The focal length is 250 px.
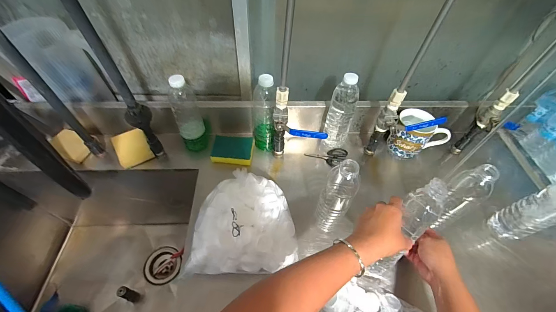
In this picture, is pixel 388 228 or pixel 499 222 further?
pixel 499 222

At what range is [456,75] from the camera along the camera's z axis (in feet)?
2.271

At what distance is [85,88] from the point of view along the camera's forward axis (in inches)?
25.02

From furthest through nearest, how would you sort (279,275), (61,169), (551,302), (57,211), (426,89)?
(57,211), (426,89), (551,302), (61,169), (279,275)

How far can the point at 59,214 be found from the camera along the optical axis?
83.5 centimetres

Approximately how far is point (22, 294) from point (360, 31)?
3.920 feet

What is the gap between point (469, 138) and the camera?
0.661 m

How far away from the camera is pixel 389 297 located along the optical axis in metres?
0.476

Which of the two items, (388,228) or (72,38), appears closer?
(388,228)

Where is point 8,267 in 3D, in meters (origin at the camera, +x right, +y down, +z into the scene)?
(-0.757, 0.313, 0.711)

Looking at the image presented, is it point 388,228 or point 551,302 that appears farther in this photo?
point 551,302

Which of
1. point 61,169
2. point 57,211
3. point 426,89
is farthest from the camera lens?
point 57,211

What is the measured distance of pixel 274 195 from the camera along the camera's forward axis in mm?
519

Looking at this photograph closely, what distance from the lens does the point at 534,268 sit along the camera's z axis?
52.7cm

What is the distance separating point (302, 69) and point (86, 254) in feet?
3.105

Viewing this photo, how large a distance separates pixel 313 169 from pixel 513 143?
0.584 metres

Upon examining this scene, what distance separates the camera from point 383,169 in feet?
2.205

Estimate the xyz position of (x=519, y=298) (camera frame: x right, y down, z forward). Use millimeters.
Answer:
(473, 280, 498)

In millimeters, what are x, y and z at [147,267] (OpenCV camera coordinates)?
(-433, 373, 843)

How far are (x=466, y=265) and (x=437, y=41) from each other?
0.519m

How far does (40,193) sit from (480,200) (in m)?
1.116

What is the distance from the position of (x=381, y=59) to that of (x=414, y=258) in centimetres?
47.0

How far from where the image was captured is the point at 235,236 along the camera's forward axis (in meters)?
0.453
